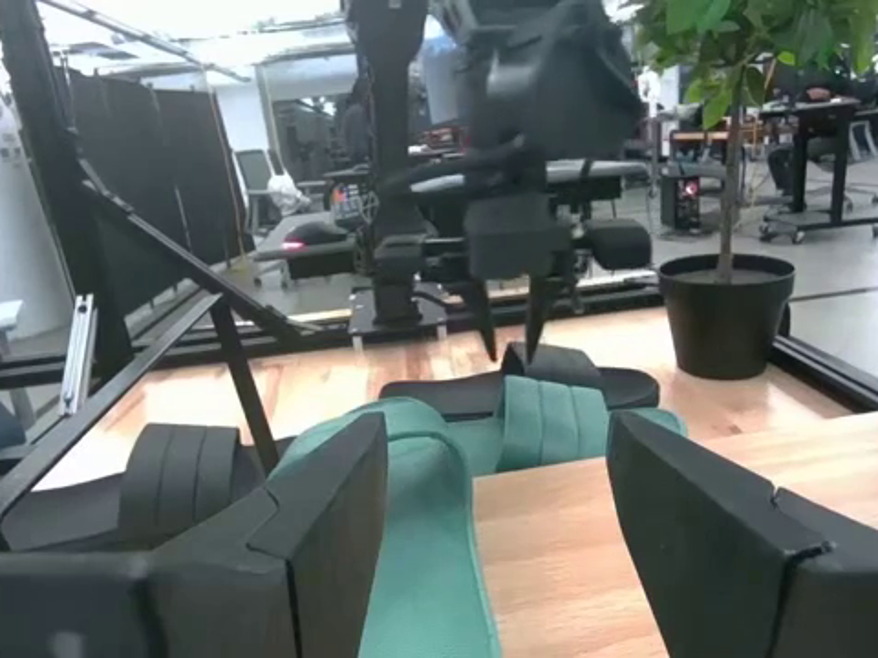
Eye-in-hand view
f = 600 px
(1) How far the fingers are from the black slide near 463,395 (mm)? Format: JSON
Solution: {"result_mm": 408}
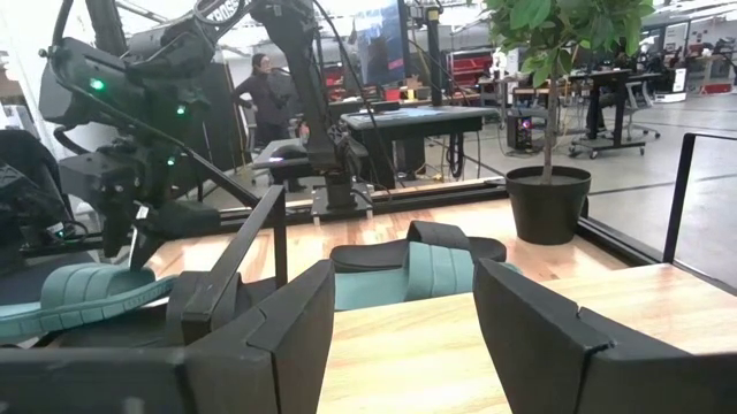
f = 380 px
(2) How far the fingers are from the black slide near 382,257 (mm)? Format: JSON
Solution: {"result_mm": 402}
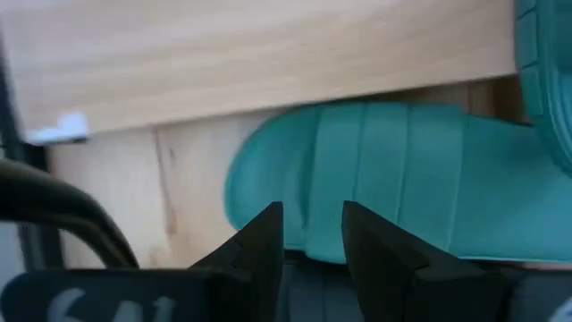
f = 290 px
(3) How far the fingers are from the teal slide near 451,171 (mm)? Format: JSON
Solution: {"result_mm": 74}
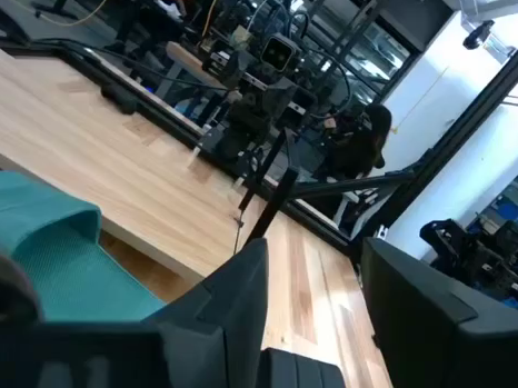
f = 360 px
(4) How far the fingers are from the teal slide near 39,225 (mm)? Format: JSON
Solution: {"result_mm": 201}
